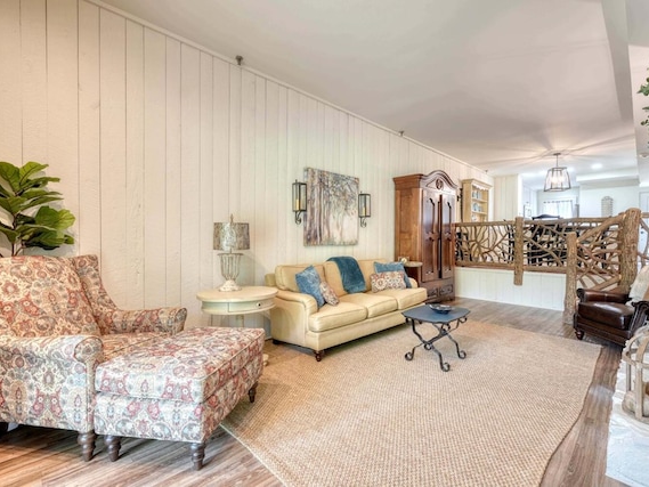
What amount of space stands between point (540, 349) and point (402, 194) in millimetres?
3096

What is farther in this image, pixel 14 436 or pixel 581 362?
pixel 581 362

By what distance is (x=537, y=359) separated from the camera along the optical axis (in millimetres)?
3113

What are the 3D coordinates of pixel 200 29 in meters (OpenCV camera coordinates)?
(-1.10, -1.92, 3.00)

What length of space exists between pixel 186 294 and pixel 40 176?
144cm

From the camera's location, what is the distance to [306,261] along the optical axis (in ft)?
14.1

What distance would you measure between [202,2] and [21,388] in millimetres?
2872

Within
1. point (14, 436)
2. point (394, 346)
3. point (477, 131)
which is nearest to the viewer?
point (14, 436)

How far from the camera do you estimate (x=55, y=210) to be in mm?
2411

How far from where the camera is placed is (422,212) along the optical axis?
5.44m

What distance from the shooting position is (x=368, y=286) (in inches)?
178

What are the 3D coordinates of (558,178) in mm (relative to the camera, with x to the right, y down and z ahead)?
(4586, -1274, 6193)

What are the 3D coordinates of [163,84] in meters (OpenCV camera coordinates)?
(-1.46, -1.45, 3.08)

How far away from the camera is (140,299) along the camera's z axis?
2.96 metres

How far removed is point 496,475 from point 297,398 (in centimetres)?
137

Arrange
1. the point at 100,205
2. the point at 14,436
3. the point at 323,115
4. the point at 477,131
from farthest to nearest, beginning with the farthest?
1. the point at 477,131
2. the point at 323,115
3. the point at 100,205
4. the point at 14,436

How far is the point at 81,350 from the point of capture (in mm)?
1734

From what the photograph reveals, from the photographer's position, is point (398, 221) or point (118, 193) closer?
point (118, 193)

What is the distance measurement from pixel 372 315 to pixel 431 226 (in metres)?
2.65

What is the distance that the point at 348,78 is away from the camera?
12.4ft

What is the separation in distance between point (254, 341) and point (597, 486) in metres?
2.02

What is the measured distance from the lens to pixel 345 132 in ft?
15.7

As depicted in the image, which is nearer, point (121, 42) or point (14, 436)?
point (14, 436)
